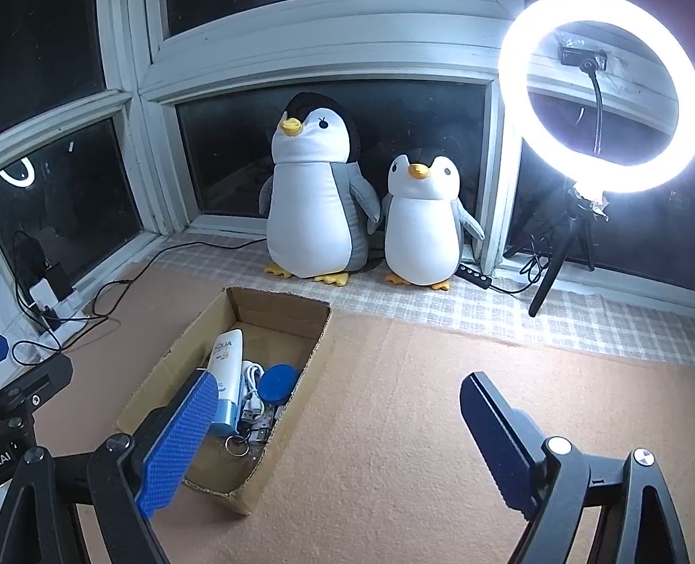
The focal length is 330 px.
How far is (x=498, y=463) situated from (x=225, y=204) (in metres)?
0.789

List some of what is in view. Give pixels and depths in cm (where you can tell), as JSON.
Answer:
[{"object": "open cardboard box", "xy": [158, 367], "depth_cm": 34.1}, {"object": "lit ring light", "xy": [602, 91]}, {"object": "white cable", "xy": [253, 373]}, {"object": "round blue lid", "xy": [278, 382], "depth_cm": 35.6}, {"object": "key ring", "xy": [237, 446]}]

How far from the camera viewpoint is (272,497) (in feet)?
0.913

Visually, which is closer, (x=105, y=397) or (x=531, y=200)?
(x=105, y=397)

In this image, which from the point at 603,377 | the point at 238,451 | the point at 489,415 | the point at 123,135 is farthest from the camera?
the point at 123,135

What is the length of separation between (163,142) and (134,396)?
58.9 cm

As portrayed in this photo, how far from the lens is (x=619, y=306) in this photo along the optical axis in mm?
459

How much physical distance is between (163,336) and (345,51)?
1.707ft

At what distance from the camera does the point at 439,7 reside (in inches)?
12.94

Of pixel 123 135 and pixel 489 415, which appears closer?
pixel 489 415

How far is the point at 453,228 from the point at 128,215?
2.393ft

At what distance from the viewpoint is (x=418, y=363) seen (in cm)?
41.3

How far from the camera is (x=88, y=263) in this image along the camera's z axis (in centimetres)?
59.3

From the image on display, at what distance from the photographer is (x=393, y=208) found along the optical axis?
1.617ft

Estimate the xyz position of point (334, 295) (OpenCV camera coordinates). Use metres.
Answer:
(-0.021, 0.022, 0.534)

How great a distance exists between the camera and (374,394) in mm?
379

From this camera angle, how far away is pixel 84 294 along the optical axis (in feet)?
1.780

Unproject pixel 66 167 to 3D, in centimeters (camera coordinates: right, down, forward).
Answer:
(-58.6, -24.1, 48.4)
